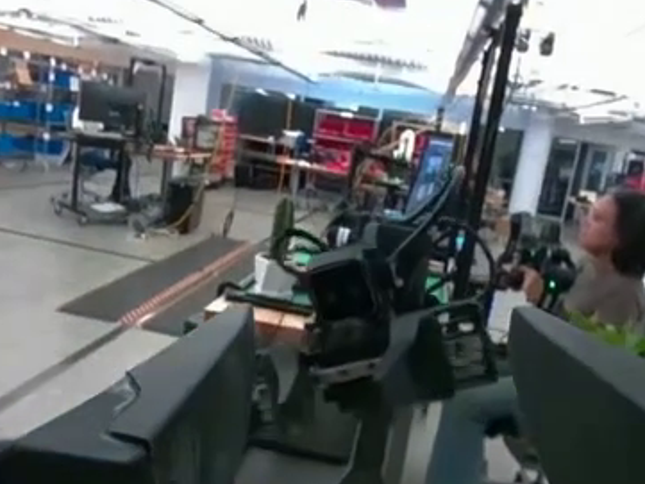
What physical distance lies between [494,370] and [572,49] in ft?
18.293

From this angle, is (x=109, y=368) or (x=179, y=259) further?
(x=179, y=259)

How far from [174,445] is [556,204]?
5.790 m

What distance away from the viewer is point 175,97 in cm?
625.3

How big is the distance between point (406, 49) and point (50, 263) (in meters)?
3.791

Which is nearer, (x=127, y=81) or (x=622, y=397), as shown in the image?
(x=622, y=397)

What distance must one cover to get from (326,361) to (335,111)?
568.3cm

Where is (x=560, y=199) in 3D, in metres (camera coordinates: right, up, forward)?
(2.253, 0.406, 5.384)

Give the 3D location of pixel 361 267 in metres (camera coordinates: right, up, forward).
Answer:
(0.028, -0.017, 0.404)

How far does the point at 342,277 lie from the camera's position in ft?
1.341

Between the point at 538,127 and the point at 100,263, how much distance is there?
13.892 ft

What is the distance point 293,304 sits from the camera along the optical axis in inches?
79.52

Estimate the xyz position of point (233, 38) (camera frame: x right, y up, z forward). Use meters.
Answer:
(-0.882, 2.020, 5.741)

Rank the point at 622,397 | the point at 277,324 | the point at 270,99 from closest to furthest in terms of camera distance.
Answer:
1. the point at 622,397
2. the point at 277,324
3. the point at 270,99

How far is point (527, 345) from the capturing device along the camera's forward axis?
0.316 feet

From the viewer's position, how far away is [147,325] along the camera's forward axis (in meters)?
4.017

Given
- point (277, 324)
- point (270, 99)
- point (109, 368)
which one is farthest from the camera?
point (270, 99)

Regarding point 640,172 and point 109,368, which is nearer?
point 109,368

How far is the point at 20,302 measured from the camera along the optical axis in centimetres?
408.5

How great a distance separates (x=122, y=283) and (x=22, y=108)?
239.7cm

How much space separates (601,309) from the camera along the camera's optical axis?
1860 millimetres

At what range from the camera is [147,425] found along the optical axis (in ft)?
0.208

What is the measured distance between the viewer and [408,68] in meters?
5.653
